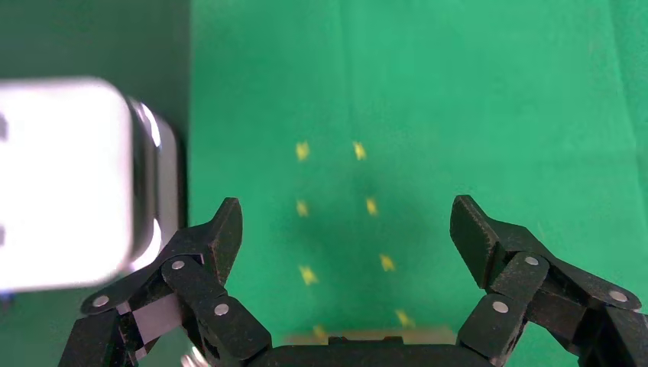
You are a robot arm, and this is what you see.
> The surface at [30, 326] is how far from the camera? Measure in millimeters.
From the lens, the surface at [30, 326] is about 367 millimeters away.
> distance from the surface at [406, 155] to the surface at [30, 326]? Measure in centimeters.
The Euclidean distance from the surface at [406, 155] to the surface at [30, 326] measures 45.6 centimeters.
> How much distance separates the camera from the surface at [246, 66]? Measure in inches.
The surface at [246, 66] appears at a camera distance of 14.7 inches.
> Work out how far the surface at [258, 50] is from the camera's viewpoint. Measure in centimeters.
Relative to the camera, the surface at [258, 50] sits at a depth of 37.5 centimeters.
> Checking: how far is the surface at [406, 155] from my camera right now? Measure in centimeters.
The estimated depth of the surface at [406, 155] from the camera is 35.8 centimeters.
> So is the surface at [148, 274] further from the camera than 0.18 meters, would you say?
No
